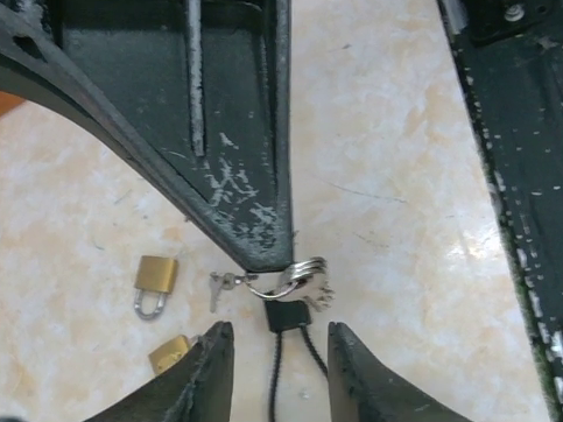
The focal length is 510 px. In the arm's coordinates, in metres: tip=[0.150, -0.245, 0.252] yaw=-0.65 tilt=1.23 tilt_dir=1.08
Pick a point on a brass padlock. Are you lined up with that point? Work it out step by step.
Brass padlock: at (156, 268)
Spot straight below the gripper: (417, 397)
Gap right in the picture ≈ -0.216 m
Gap up in the picture ≈ 0.117 m
Picture right, in the arm's axes = (cos(yaw), sin(yaw)) = (cos(-0.65), sin(-0.65)) = (0.796, -0.605)
Picture up, in the arm's axes = (-sin(yaw), cos(yaw)) = (0.605, 0.796)
Move = gap right * picture right + gap up * picture up = -0.216 * (0.796, -0.605) + 0.117 * (0.605, 0.796) = (-0.101, 0.224) m
New position = tip + move = (0.150, -0.245) + (-0.101, 0.224) = (0.049, -0.021) m
Length of the move = sqrt((-0.101)^2 + 0.224^2) = 0.246 m
Lined up (within 0.02 m)? 0.246 >= 0.02, so no
